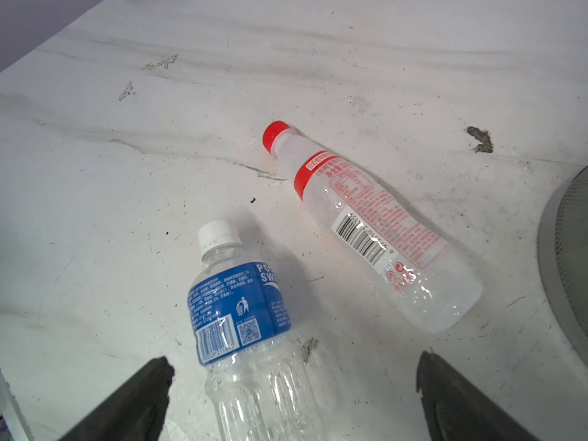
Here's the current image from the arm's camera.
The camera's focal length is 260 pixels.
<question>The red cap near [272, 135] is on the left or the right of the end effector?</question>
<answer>left</answer>
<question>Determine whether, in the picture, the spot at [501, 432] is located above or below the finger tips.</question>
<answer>below</answer>
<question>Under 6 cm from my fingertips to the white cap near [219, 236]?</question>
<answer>no</answer>
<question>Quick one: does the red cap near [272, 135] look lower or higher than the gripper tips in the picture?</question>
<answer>higher</answer>
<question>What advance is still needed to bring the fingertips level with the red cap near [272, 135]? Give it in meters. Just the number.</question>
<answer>0.188</answer>
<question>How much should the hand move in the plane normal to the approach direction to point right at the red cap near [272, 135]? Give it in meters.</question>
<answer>0.019 left / 0.045 up</answer>
